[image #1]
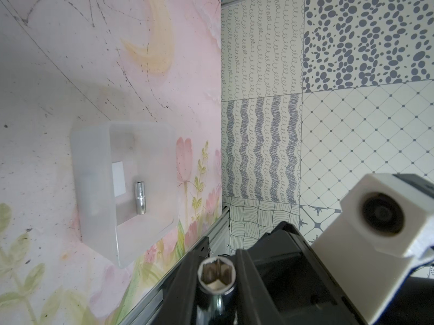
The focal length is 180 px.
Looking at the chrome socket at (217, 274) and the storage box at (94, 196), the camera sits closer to the chrome socket.
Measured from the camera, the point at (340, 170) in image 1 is 23.0 inches away.
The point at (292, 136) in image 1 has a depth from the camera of 24.7 inches.
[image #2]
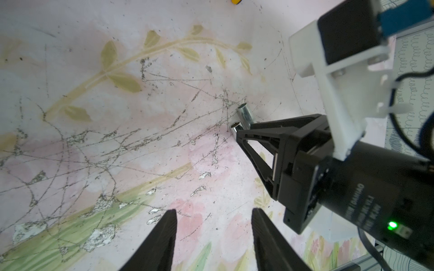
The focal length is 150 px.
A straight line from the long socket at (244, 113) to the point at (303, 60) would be 4.2 inches long.
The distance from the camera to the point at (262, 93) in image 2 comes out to 9.5 inches.
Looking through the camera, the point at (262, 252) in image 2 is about 3.1 inches away.
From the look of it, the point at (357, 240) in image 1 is 4.8 inches from the camera.
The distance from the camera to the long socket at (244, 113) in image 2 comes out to 8.3 inches.
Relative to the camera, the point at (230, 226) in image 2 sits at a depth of 8.7 inches.
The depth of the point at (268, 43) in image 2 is 9.7 inches.
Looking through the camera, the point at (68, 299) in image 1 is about 8.3 inches away.
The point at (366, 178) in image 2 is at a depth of 3.8 inches.
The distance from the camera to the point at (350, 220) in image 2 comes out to 4.1 inches.
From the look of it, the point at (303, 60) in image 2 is 4.3 inches from the camera.
